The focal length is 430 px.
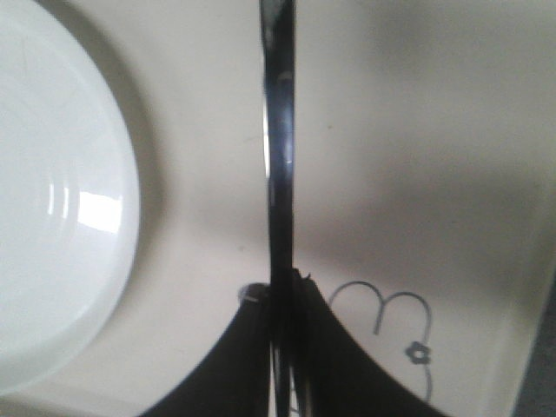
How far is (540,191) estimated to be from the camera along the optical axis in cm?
18.7

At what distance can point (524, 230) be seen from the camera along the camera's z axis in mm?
190

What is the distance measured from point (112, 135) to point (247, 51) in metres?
0.068

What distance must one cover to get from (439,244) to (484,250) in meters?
0.020

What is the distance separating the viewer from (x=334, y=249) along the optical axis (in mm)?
195

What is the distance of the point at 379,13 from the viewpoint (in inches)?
7.17

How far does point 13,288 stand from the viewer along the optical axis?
20.1 centimetres

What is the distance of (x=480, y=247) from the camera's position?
0.191 metres

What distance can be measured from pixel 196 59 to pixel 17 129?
0.086 metres

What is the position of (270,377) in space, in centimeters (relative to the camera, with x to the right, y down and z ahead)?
(-0.1, 3.7, 8.9)

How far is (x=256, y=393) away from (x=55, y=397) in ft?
0.614

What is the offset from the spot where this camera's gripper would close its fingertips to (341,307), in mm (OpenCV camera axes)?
(28, 19, 82)

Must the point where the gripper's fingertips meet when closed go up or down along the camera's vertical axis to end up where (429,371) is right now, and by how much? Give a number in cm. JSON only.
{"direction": "down", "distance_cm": 4.8}

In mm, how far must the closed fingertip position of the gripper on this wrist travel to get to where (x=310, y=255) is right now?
80

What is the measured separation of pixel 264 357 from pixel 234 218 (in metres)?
0.120

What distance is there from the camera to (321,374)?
72mm

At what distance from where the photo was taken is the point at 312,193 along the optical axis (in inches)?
7.57

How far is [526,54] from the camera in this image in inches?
7.14

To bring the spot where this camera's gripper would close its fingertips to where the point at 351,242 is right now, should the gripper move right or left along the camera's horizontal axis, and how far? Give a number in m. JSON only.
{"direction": "right", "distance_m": 0.032}

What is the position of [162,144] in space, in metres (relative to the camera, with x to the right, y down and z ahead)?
(-0.051, -0.024, 0.193)

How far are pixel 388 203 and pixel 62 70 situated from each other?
0.501 feet

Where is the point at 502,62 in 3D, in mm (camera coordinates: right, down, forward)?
(96, -57, 182)
